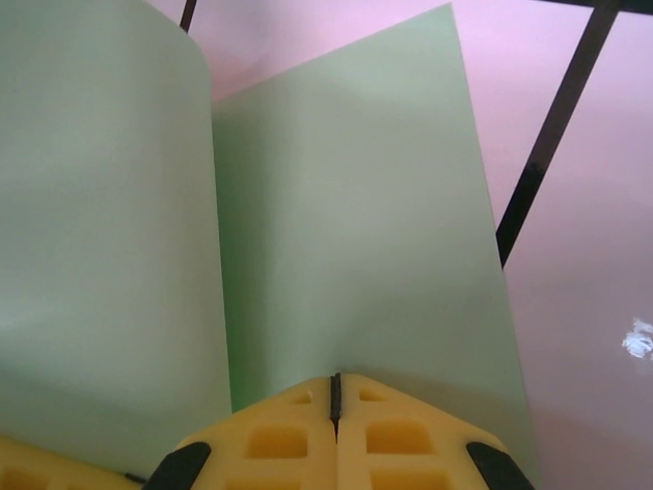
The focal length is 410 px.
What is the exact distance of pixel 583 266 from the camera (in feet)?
0.243

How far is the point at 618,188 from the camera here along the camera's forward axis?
0.072 m

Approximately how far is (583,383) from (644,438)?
1.2cm

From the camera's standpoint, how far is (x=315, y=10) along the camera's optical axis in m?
0.097

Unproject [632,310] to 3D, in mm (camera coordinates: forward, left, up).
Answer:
(71, -54, -12)

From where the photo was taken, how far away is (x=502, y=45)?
79 millimetres

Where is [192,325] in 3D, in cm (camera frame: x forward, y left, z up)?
(8.9, 2.9, -1.8)

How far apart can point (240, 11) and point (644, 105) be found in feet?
0.305

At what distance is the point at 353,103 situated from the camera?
3.71 inches

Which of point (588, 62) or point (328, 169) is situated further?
point (328, 169)

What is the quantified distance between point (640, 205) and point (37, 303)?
0.108 metres

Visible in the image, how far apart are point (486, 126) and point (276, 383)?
7.9cm

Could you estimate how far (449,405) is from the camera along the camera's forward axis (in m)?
0.084

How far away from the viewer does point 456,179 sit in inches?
3.27

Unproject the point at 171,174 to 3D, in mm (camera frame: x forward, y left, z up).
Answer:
(86, 32, 15)

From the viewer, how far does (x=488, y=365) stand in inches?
3.17

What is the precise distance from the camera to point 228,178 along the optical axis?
114mm

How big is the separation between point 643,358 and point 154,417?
9.3cm

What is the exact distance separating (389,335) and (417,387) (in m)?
0.012

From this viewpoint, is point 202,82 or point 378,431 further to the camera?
point 202,82
